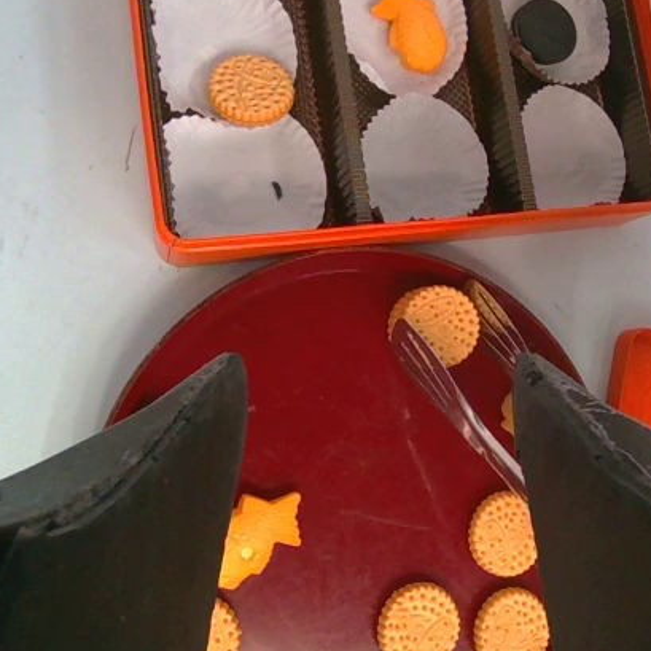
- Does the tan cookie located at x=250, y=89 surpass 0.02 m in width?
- yes
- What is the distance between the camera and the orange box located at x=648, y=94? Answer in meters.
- 0.444 m
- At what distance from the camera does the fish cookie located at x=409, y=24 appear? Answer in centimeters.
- 42.9 cm
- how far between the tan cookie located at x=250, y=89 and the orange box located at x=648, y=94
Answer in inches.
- 10.0 in
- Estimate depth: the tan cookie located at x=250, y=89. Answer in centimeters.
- 38.6 cm
